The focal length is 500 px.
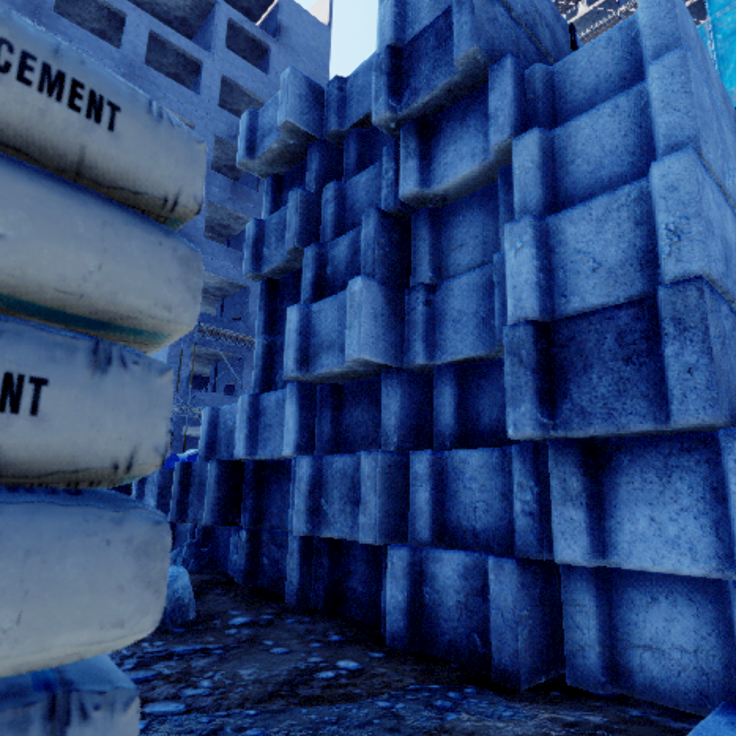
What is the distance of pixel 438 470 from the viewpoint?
2.03 metres

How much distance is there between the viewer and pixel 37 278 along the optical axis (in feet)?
1.99

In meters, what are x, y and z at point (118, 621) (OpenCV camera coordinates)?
(-0.28, 0.29, 0.57)

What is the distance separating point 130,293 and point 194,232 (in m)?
27.6

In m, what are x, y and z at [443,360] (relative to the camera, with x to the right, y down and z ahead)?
(0.33, -0.03, 2.17)

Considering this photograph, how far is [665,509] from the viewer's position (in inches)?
55.2

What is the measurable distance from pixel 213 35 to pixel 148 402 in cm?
3527

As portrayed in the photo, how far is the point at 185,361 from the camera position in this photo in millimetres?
24483

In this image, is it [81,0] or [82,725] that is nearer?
[82,725]

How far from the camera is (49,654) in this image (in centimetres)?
52

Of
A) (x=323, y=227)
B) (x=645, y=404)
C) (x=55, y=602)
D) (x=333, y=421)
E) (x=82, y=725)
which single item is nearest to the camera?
(x=55, y=602)

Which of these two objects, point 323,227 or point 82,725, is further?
point 323,227

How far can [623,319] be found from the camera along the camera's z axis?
1.48 metres

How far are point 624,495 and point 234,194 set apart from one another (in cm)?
2953

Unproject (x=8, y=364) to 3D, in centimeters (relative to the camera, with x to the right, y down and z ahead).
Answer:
(-39, 0, 55)

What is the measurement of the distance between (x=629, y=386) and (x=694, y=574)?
20.5 inches

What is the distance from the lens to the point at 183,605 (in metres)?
2.13

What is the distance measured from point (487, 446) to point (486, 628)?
2.19 ft

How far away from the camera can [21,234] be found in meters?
0.59

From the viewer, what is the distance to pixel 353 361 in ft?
7.19

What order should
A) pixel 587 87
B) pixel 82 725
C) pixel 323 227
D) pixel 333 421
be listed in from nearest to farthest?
1. pixel 82 725
2. pixel 587 87
3. pixel 333 421
4. pixel 323 227

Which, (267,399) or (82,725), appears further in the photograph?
(267,399)

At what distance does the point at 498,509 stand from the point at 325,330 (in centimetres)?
116
